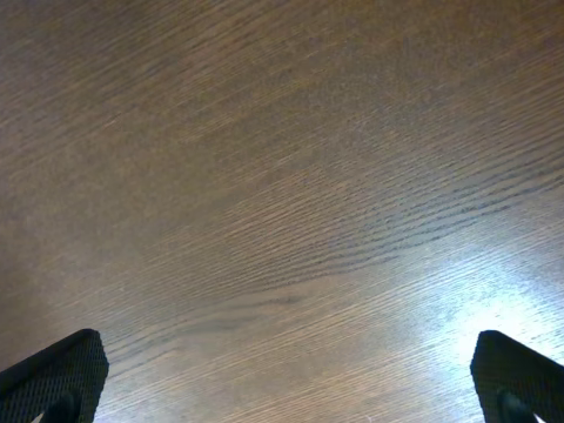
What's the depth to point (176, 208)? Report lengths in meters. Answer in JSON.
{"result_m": 0.268}
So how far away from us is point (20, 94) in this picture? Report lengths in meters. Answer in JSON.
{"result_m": 0.257}
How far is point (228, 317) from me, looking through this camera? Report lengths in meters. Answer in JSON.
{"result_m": 0.285}
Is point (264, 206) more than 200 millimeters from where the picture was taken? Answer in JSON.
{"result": true}
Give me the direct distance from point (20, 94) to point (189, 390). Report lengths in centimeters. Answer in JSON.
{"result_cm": 24.8}
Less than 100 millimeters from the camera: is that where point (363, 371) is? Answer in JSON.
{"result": false}
